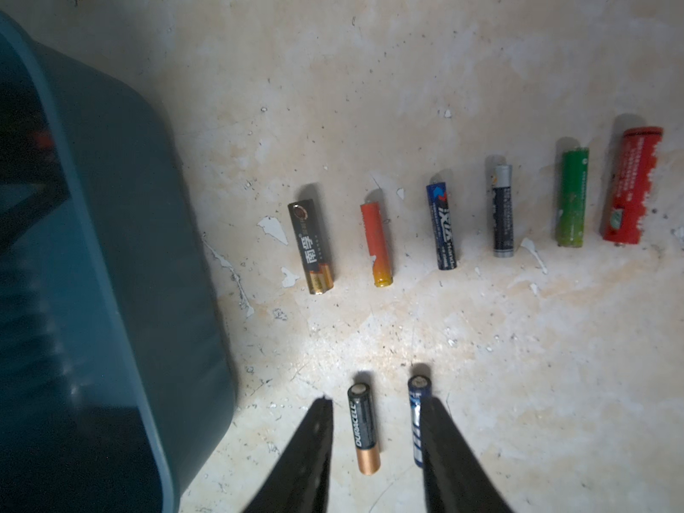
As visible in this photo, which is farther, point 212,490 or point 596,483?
point 212,490

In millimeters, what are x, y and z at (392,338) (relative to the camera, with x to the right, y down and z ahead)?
(30, 45, 168)

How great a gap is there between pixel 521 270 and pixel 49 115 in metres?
0.21

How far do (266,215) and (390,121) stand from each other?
0.09 metres

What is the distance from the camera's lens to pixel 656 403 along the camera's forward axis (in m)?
0.14

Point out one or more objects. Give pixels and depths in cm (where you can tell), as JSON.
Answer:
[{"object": "blue-striped battery", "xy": [415, 412]}, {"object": "Duracell battery", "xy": [364, 429], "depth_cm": 16.8}]

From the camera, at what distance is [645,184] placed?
11.5cm

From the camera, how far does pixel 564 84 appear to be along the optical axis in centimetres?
12.6

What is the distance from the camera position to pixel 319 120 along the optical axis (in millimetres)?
157

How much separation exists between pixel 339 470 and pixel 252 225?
0.16 meters

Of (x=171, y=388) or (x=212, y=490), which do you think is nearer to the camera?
(x=171, y=388)

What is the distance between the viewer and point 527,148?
13.4 centimetres

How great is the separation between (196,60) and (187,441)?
188mm

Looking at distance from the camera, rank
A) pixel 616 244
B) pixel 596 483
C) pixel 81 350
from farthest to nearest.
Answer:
1. pixel 81 350
2. pixel 596 483
3. pixel 616 244

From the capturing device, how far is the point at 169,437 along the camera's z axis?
0.437 ft

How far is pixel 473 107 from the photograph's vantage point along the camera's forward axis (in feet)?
0.45

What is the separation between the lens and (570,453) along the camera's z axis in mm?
154

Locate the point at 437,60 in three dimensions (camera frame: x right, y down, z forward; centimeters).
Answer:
(4.8, -9.1, 13.8)
